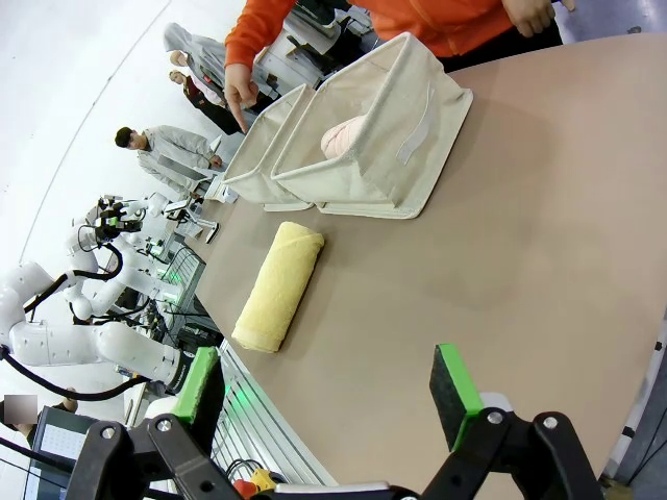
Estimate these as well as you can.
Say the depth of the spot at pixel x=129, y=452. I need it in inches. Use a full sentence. The estimated depth of the spot at pixel x=129, y=452 from the camera is 3.5in.
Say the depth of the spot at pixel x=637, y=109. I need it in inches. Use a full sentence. The estimated depth of the spot at pixel x=637, y=109 from the camera is 10.5in.
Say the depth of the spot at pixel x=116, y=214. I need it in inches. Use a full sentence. The estimated depth of the spot at pixel x=116, y=214 from the camera is 41.5in.
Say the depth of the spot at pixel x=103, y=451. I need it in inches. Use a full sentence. The estimated depth of the spot at pixel x=103, y=451 from the camera is 3.1in.
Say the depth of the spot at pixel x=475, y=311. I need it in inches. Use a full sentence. The estimated depth of the spot at pixel x=475, y=311 from the camera is 13.5in.
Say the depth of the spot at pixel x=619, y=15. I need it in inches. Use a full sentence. The estimated depth of the spot at pixel x=619, y=15 from the camera is 49.0in.
